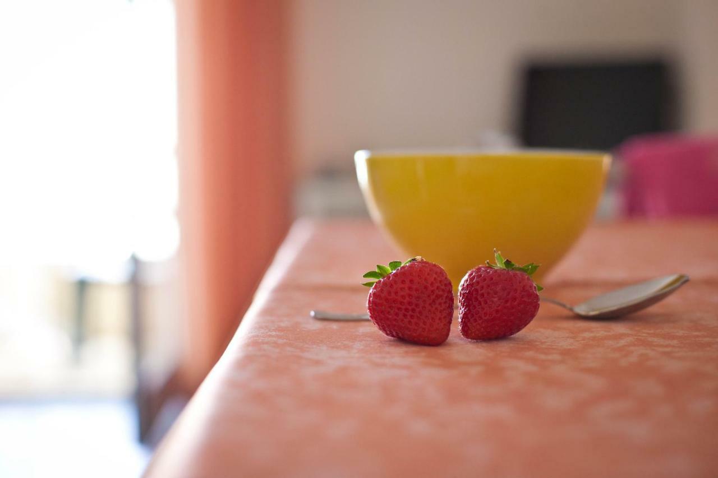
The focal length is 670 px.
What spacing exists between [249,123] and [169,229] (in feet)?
3.25

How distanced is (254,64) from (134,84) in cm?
144

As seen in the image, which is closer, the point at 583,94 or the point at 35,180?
the point at 35,180

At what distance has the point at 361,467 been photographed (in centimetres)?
21

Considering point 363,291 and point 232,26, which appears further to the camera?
point 232,26

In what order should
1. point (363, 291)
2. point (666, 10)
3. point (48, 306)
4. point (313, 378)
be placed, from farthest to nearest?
point (666, 10)
point (48, 306)
point (363, 291)
point (313, 378)

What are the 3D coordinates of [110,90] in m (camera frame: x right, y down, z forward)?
(-0.98, -0.59, 2.65)

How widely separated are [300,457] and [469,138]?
5338 millimetres

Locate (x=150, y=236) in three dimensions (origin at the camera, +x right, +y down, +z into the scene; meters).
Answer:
(-0.91, -0.01, 2.93)

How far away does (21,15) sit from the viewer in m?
2.41

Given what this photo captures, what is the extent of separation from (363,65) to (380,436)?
17.7 feet

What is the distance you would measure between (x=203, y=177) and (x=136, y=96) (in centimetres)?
48

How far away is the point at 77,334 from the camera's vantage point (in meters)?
3.27

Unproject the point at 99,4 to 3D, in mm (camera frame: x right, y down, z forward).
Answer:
(-1011, -916, 2611)

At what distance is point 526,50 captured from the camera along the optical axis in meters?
5.27

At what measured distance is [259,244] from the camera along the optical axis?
13.7 ft

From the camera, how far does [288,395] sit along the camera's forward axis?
278mm

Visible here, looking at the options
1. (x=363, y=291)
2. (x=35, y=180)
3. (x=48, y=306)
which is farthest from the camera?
(x=48, y=306)

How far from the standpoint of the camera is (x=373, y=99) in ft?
17.9

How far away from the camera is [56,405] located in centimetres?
290

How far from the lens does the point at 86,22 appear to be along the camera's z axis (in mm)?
2580

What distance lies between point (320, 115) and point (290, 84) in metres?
0.35

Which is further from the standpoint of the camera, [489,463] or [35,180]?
[35,180]
